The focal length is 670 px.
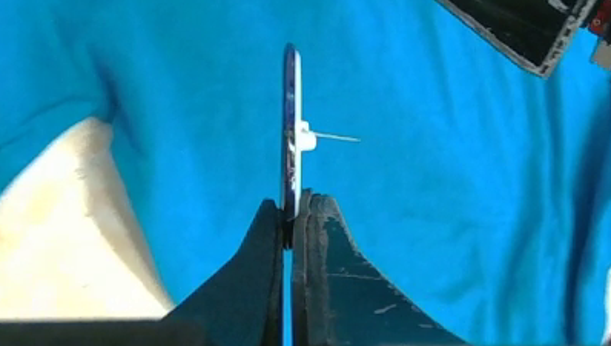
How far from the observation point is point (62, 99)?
239 millimetres

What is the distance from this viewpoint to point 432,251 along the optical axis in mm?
346

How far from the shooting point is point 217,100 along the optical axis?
0.277 m

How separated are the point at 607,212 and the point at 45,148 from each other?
0.323 metres

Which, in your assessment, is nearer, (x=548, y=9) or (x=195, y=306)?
(x=195, y=306)

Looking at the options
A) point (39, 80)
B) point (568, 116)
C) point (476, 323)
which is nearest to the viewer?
point (39, 80)

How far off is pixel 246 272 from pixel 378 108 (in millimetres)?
241

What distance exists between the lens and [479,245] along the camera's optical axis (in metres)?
0.366

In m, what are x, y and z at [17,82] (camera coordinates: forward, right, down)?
(0.230, -0.101, -0.032)

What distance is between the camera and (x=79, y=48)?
240mm

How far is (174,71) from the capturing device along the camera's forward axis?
26.5 centimetres

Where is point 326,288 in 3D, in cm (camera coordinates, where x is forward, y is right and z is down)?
(9.4, 0.3, 1.6)

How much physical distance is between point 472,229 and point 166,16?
20.0 cm

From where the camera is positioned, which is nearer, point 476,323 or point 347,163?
point 347,163

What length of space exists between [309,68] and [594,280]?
22.6 cm

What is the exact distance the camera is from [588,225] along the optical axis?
0.417 meters

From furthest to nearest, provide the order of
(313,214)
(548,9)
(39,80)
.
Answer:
1. (39,80)
2. (548,9)
3. (313,214)

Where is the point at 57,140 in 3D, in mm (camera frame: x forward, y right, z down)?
(241, -91, -12)

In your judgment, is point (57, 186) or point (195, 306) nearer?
point (195, 306)

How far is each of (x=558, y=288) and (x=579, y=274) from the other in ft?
0.052

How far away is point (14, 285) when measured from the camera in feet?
0.759

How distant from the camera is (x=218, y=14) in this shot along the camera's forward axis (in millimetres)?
280

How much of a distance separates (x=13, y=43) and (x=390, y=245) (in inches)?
7.64
